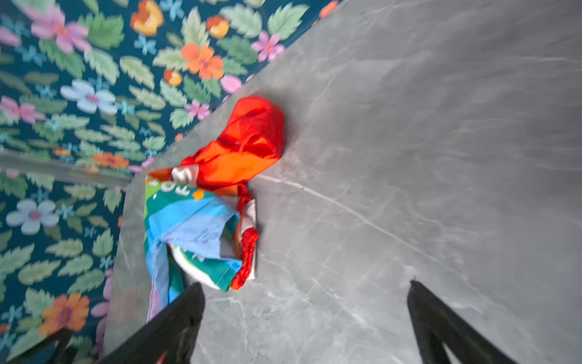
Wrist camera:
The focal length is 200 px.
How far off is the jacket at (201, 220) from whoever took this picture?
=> 32.2 centimetres
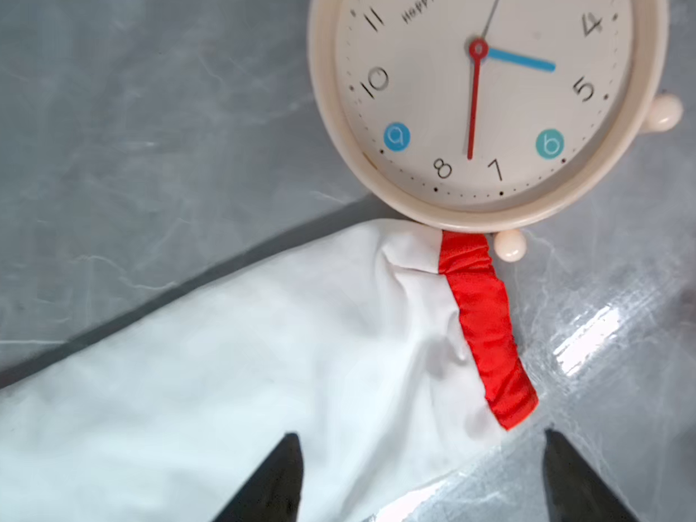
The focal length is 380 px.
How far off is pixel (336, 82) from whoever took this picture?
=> 14.3 centimetres
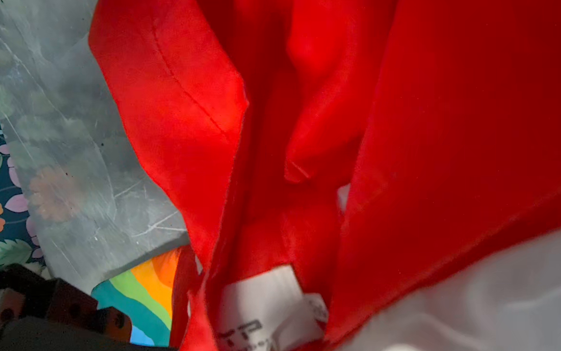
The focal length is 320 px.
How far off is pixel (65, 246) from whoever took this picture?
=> 44.8 centimetres
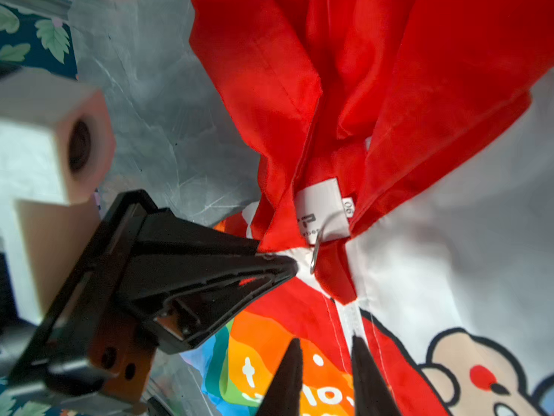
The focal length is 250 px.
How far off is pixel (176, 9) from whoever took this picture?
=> 29.2 centimetres
